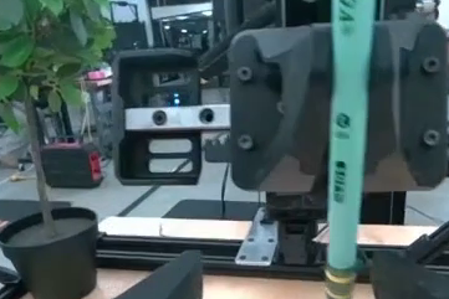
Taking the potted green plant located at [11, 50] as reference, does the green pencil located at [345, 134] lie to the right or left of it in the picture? Right.
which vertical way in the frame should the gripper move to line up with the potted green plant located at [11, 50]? Up.
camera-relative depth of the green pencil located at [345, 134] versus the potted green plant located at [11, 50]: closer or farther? Closer.
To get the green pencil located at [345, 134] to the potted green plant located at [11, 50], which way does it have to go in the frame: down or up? Up.
